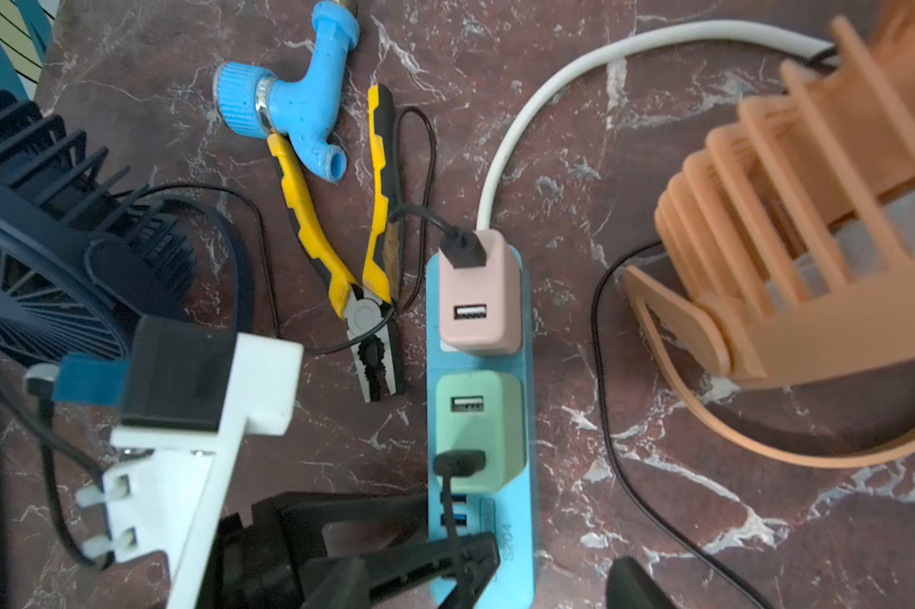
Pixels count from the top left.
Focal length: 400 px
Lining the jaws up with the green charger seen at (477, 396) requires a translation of 0.5 centimetres to the left and 0.2 centimetres up.
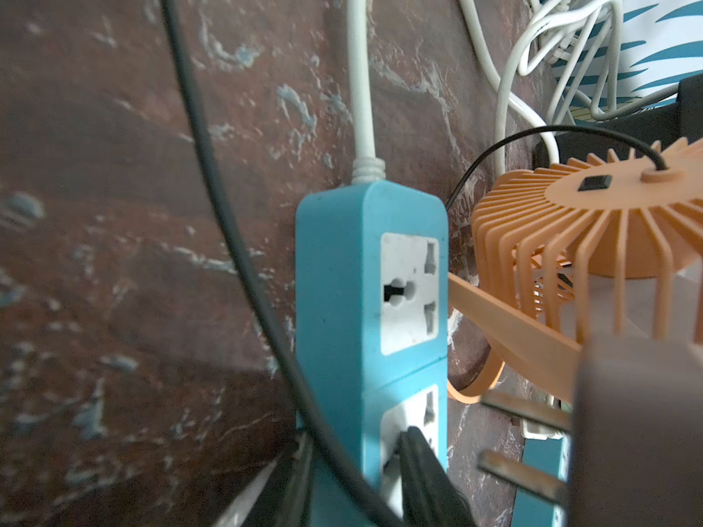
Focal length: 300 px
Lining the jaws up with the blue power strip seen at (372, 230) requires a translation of 0.5 centimetres to the right and 5.9 centimetres up.
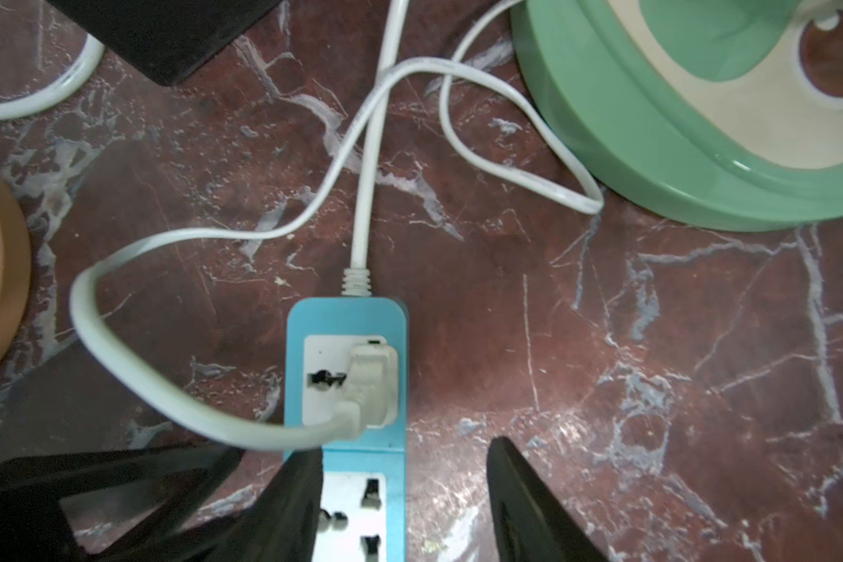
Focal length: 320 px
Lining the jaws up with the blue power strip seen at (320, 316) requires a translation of 3.5 centimetres to the left and 1.3 centimetres up.
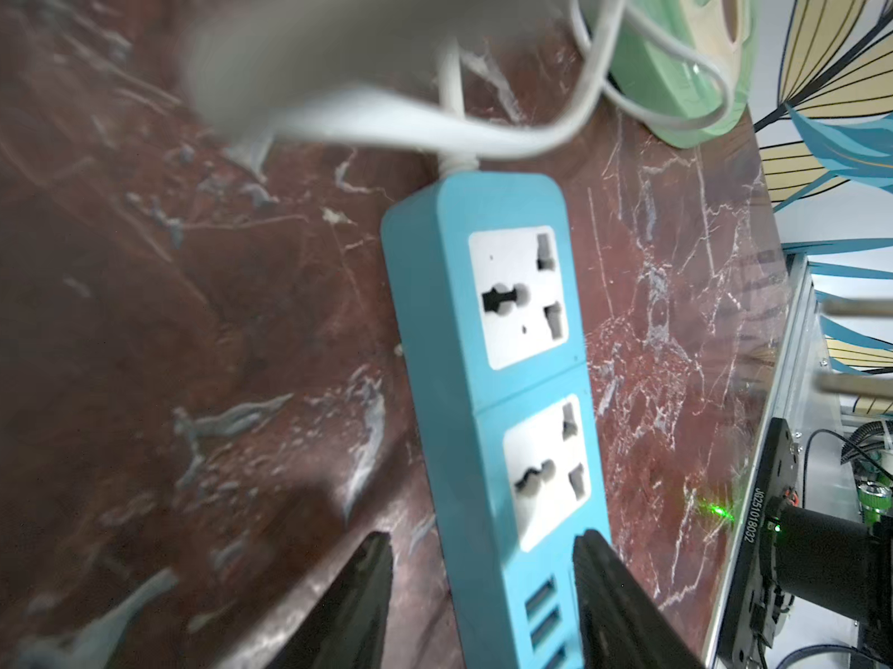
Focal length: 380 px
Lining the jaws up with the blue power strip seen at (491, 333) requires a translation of 0.3 centimetres to the right and 4.3 centimetres up.
